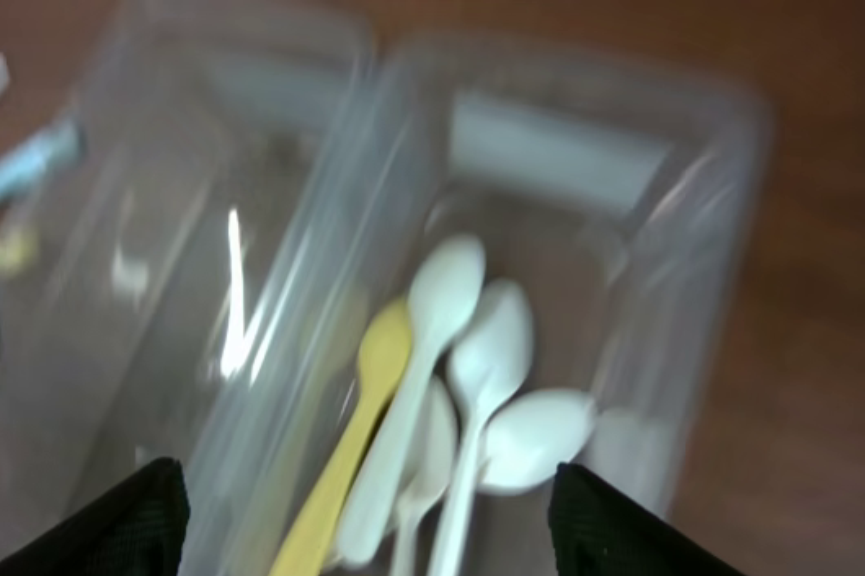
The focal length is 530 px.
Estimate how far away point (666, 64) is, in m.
0.274
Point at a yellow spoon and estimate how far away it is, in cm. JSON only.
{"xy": [384, 350], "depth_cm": 24.6}
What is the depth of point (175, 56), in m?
0.346
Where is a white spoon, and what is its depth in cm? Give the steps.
Position in the image: (449, 276)
Edge pixels: (339, 556), (467, 236)
Size in pixels = √((467 − 339)² + (556 − 236)²) = 345 px
Actual size ≈ 15.7 cm
Distance from the camera = focal length × actual size ÷ size in pixels = 530 × 15.7 ÷ 345 = 24.1 cm
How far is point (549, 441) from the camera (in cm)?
23.5
